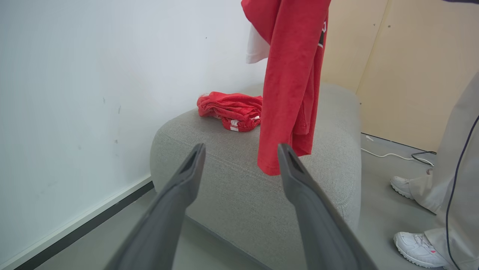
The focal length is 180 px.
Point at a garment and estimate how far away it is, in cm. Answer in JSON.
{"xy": [235, 108], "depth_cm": 46.9}
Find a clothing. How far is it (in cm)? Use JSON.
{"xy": [431, 186], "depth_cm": 67.1}
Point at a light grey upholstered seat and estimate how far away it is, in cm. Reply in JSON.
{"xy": [241, 208], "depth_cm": 41.2}
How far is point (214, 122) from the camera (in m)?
0.520
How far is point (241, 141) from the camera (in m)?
0.459
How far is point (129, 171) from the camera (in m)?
0.629
